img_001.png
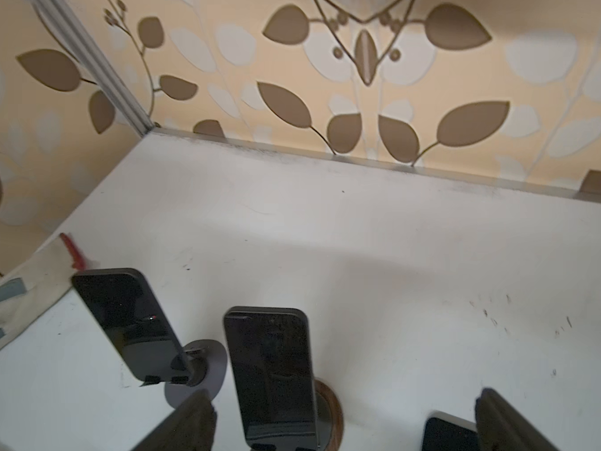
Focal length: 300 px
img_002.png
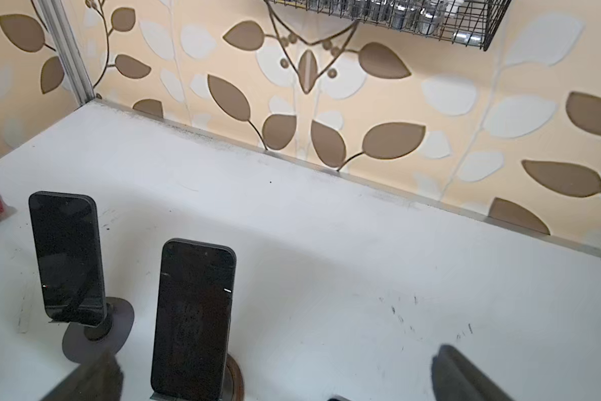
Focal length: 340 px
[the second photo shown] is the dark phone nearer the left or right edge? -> left
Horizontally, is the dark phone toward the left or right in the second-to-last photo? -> left
